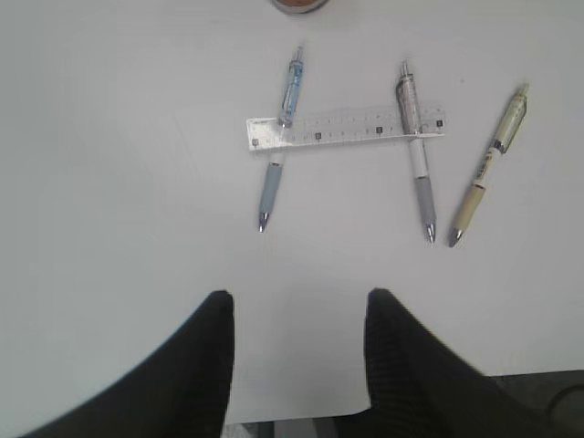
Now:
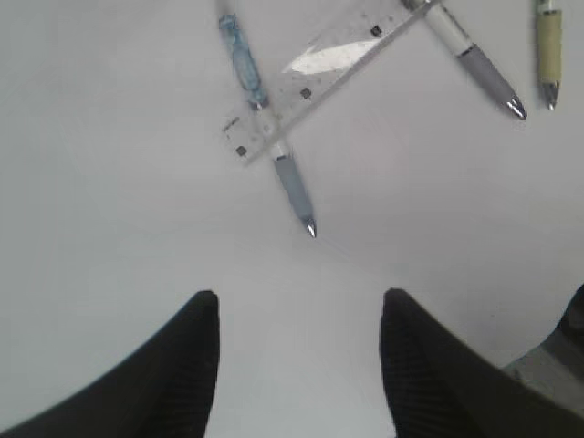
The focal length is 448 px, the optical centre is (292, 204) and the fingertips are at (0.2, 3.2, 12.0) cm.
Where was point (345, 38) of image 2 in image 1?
[359, 121]
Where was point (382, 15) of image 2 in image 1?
[388, 123]
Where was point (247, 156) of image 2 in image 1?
[256, 148]
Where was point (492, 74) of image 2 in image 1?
[429, 201]
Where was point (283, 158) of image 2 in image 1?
[276, 165]
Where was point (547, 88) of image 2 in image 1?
[454, 233]
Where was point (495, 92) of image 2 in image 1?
[424, 213]
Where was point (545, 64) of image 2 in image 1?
[460, 217]
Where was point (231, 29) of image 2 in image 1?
[297, 70]
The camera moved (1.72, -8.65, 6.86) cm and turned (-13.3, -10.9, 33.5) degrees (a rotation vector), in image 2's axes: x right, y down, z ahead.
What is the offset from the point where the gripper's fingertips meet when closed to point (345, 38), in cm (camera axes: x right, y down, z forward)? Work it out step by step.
Same point in image 1: (359, 121)
Lens distortion: small
Corrected for the turn = (359, 121) rotated by (13.3, 10.9, -33.5) degrees = (357, -46)
Parallax in y = -46 - 38 = -84 px
Pixels from centre = -46 - 204 = -250 px
Depth = (focal length * move down - pixels from centre * move ahead) / parallax = (448 * (-8.65) - (-250) * 6.86) / (-84) = (-3875.2 - (-1715)) / (-84) = -2160.2 / (-84) = 25.7 cm
Right of the camera = (x - centre x) * depth / focal length = (345 - 292) * 25.7 / 448 = 3.0 cm
Down from the camera = (y - centre y) * depth / focal length = (38 - 204) * 25.7 / 448 = -9.5 cm
From the fingertips = (right, down, depth) - fingertips = (3.0, -9.5, 25.7) - (0.2, 3.2, 12.0) = (2.8, -12.7, 13.7) cm
Would the fingertips close on that exact spot? no
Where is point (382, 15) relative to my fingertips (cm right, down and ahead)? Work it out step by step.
Same point in image 1: (388, 123)
Lens distortion: small
Corrected for the turn = (388, 123) rotated by (13.3, 10.9, -33.5) degrees = (386, -66)
Parallax in y = -66 - 15 = -81 px
Pixels from centre = -66 - 204 = -270 px
Depth = (focal length * move down - pixels from centre * move ahead) / parallax = (448 * (-8.65) - (-270) * 6.86) / (-81) = (-3875.2 - (-1852.2)) / (-81) = -2023 / (-81) = 25.0 cm
Right of the camera = (x - centre x) * depth / focal length = (382 - 292) * 25.0 / 448 = 5.0 cm
Down from the camera = (y - centre y) * depth / focal length = (15 - 204) * 25.0 / 448 = -10.5 cm
From the fingertips = (right, down, depth) - fingertips = (5.0, -10.5, 25.0) - (0.2, 3.2, 12.0) = (4.8, -13.7, 13.0) cm
Would the fingertips close on that exact spot? no
